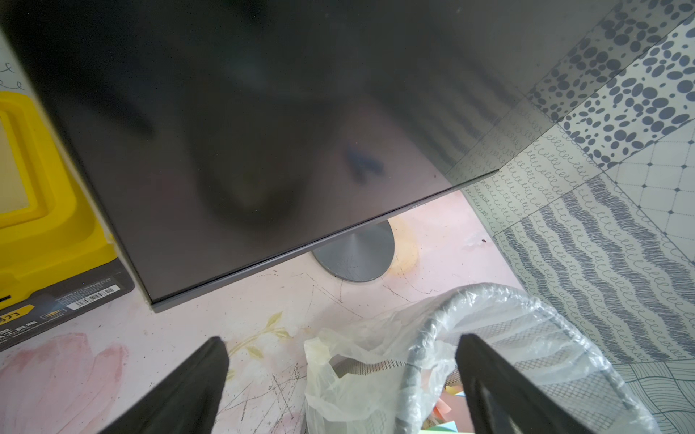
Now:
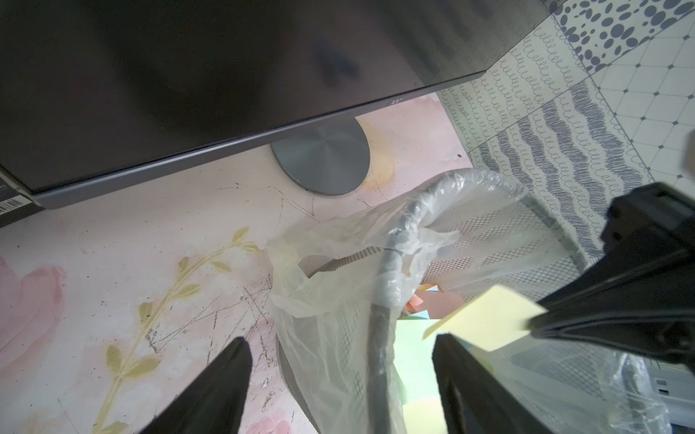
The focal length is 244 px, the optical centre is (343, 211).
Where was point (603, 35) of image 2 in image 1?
[607, 138]
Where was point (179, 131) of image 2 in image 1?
[252, 254]
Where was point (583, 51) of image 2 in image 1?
[592, 151]
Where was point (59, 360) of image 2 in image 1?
out of view
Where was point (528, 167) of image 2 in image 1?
[559, 254]
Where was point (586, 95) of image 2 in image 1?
[604, 188]
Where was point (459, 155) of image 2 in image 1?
[484, 240]
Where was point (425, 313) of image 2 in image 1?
[452, 424]
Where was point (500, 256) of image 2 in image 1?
[528, 364]
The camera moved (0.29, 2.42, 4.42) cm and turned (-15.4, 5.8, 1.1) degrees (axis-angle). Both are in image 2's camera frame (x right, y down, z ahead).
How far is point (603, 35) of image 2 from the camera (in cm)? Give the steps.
In image 1: (607, 138)
Lens distortion: small, but non-square pixels can throw off triangulation
Estimated depth ~ 48.4 cm
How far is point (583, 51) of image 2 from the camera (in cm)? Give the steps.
In image 1: (592, 151)
Lens distortion: small, but non-square pixels can throw off triangulation
Estimated depth ~ 51.2 cm
